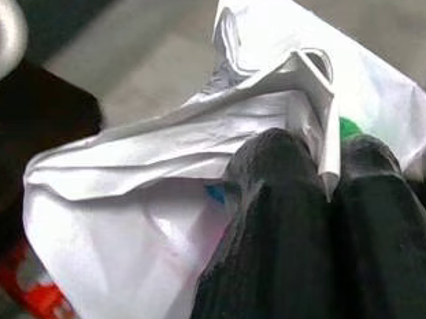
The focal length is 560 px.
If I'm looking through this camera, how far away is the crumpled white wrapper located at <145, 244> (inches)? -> Along the camera's viewing axis, the crumpled white wrapper located at <145, 244> is 4.9 in out.
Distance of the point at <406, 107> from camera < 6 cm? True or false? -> False.
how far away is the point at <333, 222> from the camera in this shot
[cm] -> Seen from the camera, the point at <333, 222> lies at a depth of 7.4 cm.
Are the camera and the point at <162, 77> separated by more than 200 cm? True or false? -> False.
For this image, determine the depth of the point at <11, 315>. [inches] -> From the lens, the point at <11, 315> is about 32.4 in away.
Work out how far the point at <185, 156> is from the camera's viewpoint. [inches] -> The point at <185, 156> sits 4.8 in from the camera.
